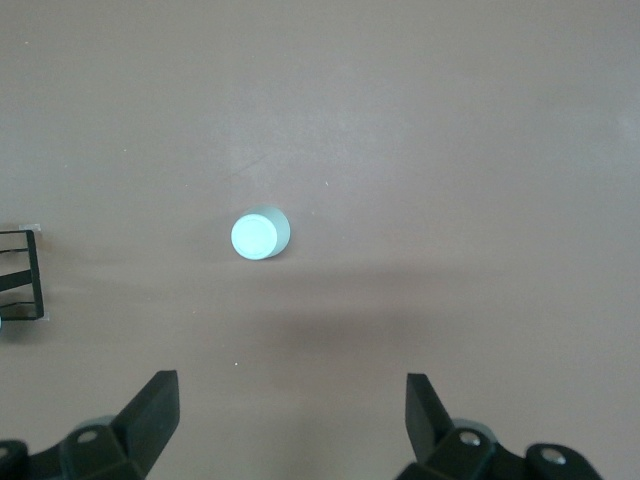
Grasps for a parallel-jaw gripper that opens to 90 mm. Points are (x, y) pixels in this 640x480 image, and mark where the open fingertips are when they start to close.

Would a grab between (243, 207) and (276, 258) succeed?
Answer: Yes

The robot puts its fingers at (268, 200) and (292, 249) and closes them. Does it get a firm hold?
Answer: No

